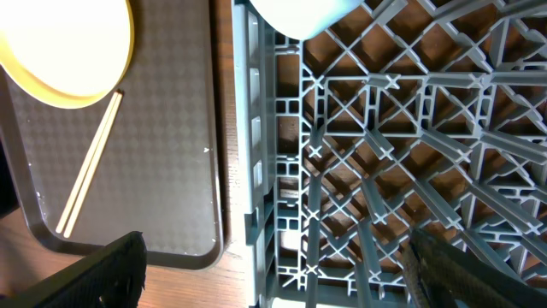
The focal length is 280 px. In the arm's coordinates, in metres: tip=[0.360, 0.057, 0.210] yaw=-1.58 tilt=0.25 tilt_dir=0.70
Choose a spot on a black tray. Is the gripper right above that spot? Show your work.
Black tray: at (152, 195)
Spot straight below the gripper: (304, 141)
Error right in the picture ~ -0.196 m
Error up in the picture ~ -0.083 m
Picture right, in the arm's axes = (cos(yaw), sin(yaw)) = (cos(-1.58), sin(-1.58)) = (-0.009, -1.000)
Picture up, in the arm's axes = (-sin(yaw), cos(yaw)) = (1.000, -0.009)
Move = error right * picture right + error up * picture up = -0.196 * (-0.009, -1.000) + (-0.083) * (1.000, -0.009) = (-0.081, 0.197) m
Target = tip + move = (0.360, 0.057) + (-0.081, 0.197) = (0.279, 0.254) m
Distance to move = sqrt((-0.081)**2 + 0.197**2) = 0.213 m
Lined up (within 0.02 m)? 0.213 >= 0.02, so no
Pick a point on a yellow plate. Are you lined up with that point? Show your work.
Yellow plate: at (67, 38)
Spot straight below the gripper: (304, 141)
Error right in the picture ~ -0.278 m
Error up in the picture ~ 0.110 m
Picture right, in the arm's axes = (cos(yaw), sin(yaw)) = (cos(-1.58), sin(-1.58)) = (-0.009, -1.000)
Picture up, in the arm's axes = (-sin(yaw), cos(yaw)) = (1.000, -0.009)
Move = error right * picture right + error up * picture up = -0.278 * (-0.009, -1.000) + 0.110 * (1.000, -0.009) = (0.113, 0.277) m
Target = tip + move = (0.360, 0.057) + (0.113, 0.277) = (0.473, 0.334) m
Distance to move = sqrt(0.113**2 + 0.277**2) = 0.299 m
Lined up (within 0.02 m)? 0.299 >= 0.02, so no
